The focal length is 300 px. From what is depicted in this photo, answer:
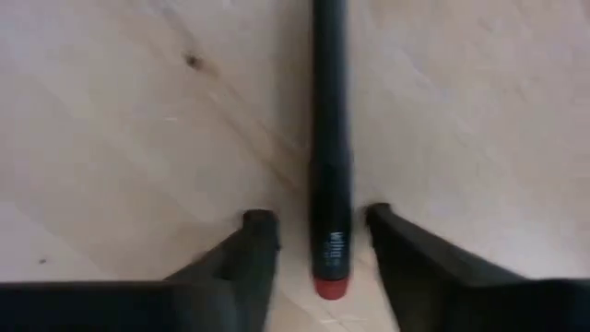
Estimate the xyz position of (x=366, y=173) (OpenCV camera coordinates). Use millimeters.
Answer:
(18, 2, 82)

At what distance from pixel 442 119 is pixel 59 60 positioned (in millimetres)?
93

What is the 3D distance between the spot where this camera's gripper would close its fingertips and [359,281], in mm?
25

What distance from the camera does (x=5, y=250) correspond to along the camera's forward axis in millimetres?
88

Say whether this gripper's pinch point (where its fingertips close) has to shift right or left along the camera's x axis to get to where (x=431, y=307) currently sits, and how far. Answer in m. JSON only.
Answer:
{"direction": "right", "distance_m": 0.019}

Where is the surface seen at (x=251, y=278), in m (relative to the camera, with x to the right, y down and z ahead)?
(-0.011, 0.025, 0.066)

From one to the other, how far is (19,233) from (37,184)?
0.019 meters

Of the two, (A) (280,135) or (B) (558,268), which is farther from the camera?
(B) (558,268)

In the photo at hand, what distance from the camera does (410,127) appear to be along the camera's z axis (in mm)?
78

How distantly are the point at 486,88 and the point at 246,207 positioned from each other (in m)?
0.070

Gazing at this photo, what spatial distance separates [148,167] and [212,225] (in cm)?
2.4

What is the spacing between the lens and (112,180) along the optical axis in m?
0.080

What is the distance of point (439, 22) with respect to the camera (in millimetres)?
67

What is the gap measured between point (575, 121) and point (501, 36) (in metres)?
0.033

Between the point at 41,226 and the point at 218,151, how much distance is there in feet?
0.189

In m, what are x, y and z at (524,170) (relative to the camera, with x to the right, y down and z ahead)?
(0.063, 0.001, 0.084)

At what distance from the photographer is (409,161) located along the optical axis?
81mm

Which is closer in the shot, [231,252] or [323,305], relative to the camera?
[231,252]

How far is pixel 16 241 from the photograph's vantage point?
0.087 m

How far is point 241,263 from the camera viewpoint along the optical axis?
64 mm

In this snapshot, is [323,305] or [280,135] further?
[323,305]

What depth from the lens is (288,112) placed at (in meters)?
0.072

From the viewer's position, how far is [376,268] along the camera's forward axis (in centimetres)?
9.2

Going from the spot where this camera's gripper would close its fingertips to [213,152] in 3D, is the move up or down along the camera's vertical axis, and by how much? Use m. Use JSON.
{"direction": "up", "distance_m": 0.022}

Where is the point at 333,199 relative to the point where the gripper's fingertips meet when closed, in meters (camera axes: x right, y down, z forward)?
(-0.002, -0.010, -0.031)
